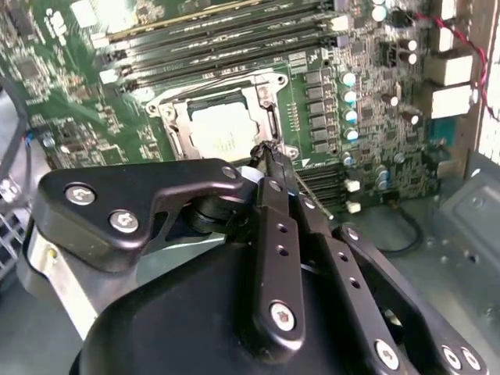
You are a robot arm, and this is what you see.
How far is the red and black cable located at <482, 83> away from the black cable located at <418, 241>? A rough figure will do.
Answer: 108 mm
